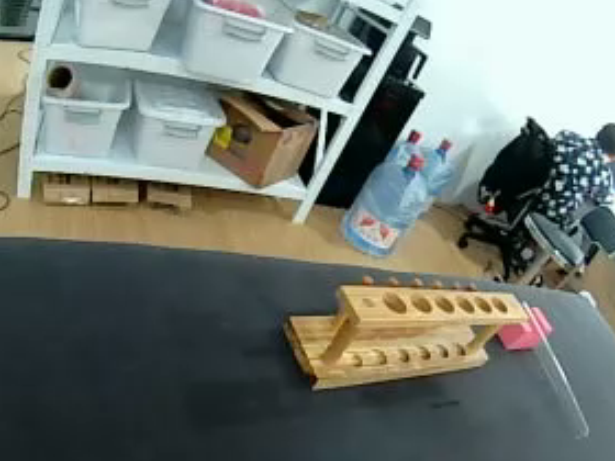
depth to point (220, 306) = 39 centimeters
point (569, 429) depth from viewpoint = 48 centimeters
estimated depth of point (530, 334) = 55 centimeters
